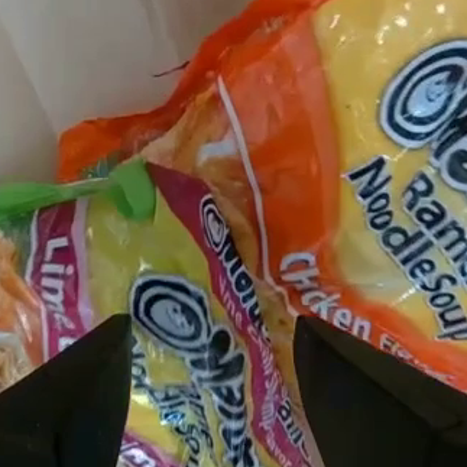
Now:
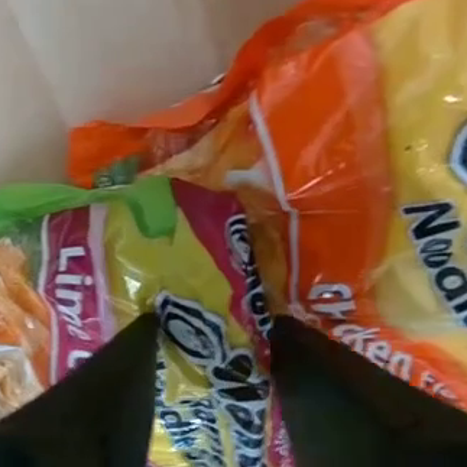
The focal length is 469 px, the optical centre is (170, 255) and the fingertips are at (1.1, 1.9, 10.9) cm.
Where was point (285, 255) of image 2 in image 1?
[254, 227]
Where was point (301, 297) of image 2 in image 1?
[272, 269]
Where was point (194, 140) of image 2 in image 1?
[166, 130]
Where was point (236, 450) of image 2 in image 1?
[220, 424]
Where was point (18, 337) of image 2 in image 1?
[12, 324]
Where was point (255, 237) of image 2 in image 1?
[226, 214]
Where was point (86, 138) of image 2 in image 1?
[73, 140]
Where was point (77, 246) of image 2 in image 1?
[61, 237]
